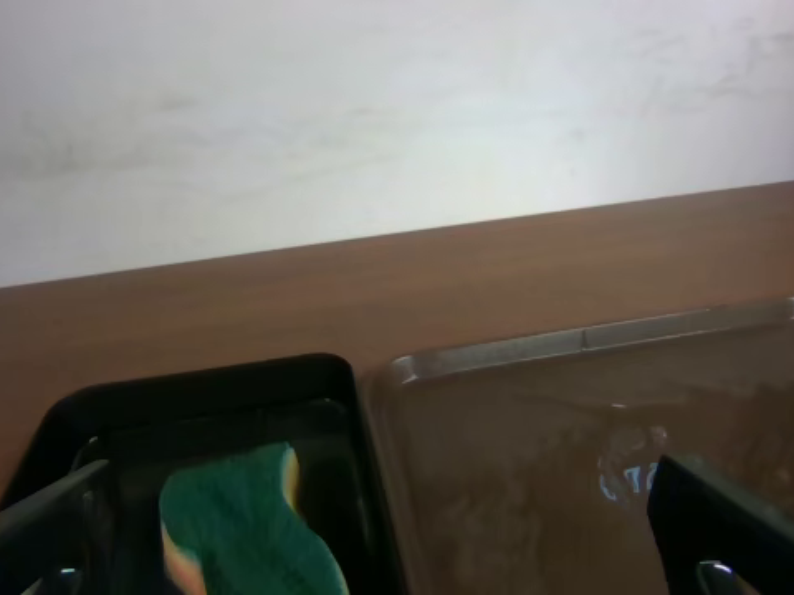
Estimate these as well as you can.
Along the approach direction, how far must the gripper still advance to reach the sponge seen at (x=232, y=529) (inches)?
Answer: 4.3 in
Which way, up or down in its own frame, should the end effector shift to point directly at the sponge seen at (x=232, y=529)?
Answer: Down
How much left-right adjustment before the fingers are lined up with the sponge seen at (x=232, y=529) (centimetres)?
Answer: Left by 7.5 cm
